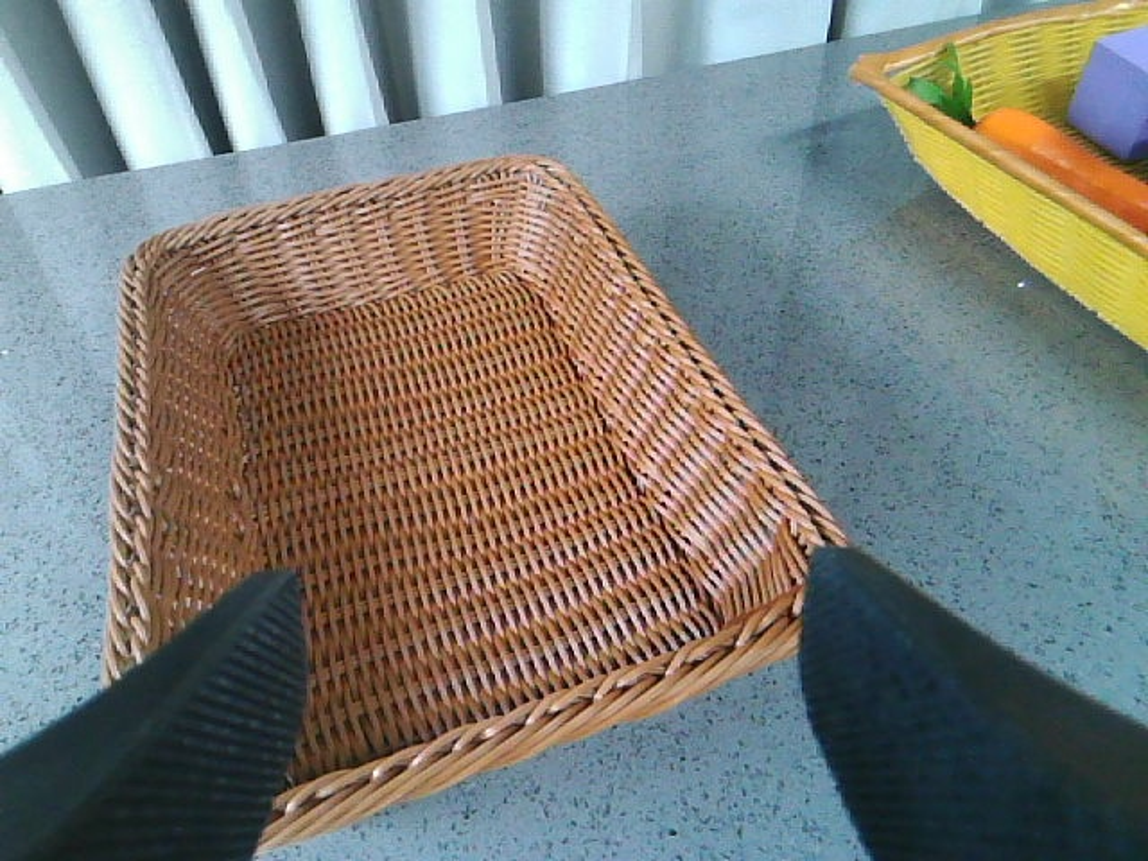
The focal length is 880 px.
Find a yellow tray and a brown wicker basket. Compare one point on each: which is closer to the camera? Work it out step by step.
Yellow tray: at (1023, 61), depth ~ 61.2 cm
Brown wicker basket: at (424, 393), depth ~ 44.4 cm
Depths: 44.4 < 61.2
Closer to the camera: brown wicker basket
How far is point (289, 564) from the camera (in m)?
0.37
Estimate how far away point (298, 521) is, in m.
0.39
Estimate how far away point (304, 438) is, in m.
0.42
